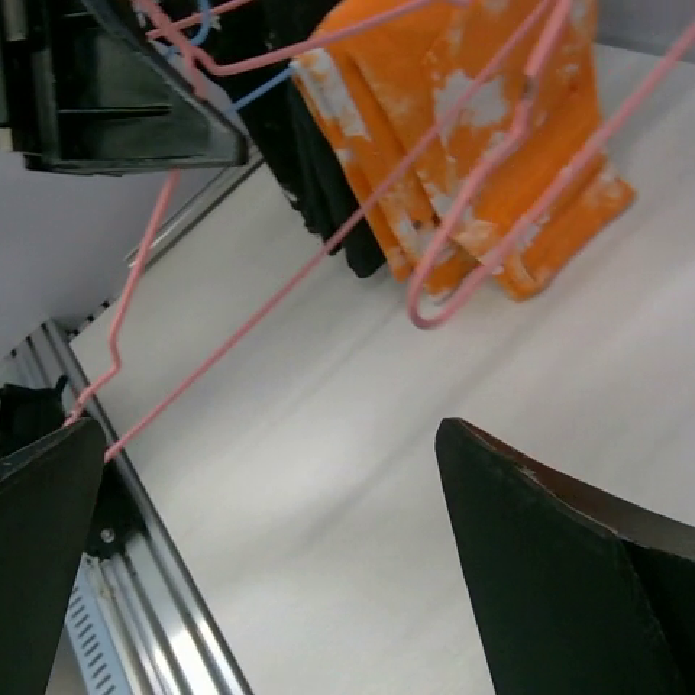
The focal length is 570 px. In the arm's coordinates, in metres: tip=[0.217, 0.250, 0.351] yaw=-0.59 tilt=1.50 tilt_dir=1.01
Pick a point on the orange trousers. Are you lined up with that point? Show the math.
Orange trousers: pixel (375, 87)
Where the gripper would land if lowered straight down: (480, 633)
Offset right in the picture ≈ 0.032 m (measured parallel to the ground, though from here the point appears left of the landing spot)
Offset up in the picture ≈ 0.283 m
Picture right, in the arm's axes = (cos(yaw), sin(yaw)) = (cos(-0.59), sin(-0.59)) = (0.831, -0.556)
Picture up, in the arm's axes = (-sin(yaw), cos(yaw)) = (0.556, 0.831)
Move = offset right × picture right + offset up × picture up = 0.032 × (0.831, -0.556) + 0.283 × (0.556, 0.831) = (0.184, 0.217) m
Target = tip + move = (0.217, 0.250) + (0.184, 0.217) = (0.401, 0.467) m
Length of the move = √(0.184² + 0.217²) = 0.285 m
Lined up (within 0.02 m)? 0.285 ≥ 0.02, so no
